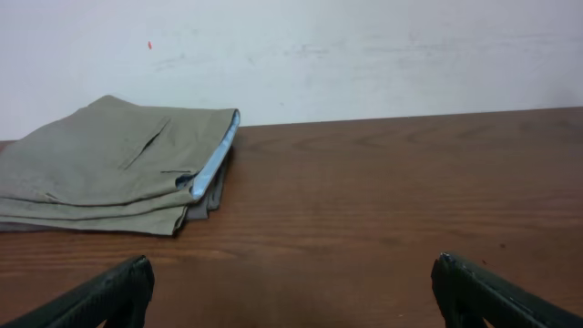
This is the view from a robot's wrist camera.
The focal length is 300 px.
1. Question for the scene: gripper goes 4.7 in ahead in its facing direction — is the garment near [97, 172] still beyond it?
yes
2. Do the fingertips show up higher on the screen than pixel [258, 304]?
Yes.
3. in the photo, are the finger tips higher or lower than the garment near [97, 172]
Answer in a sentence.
The finger tips are lower in the photo.
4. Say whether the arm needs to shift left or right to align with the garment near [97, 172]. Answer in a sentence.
To reach the garment near [97, 172], the hand has to go left.
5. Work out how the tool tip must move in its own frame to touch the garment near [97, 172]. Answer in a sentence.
Measured from the fingertips in gripper coordinates, the garment near [97, 172] lies 10.8 in left, 4.6 in down and 11.4 in forward.
